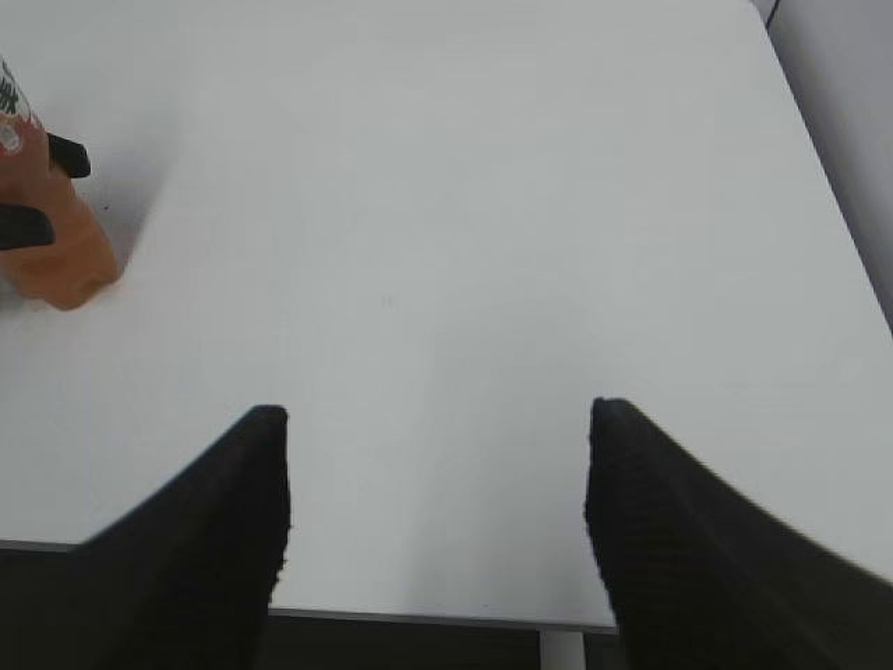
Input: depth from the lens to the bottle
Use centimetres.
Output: About 40.9 cm.
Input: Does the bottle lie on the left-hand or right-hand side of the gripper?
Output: The answer is left.
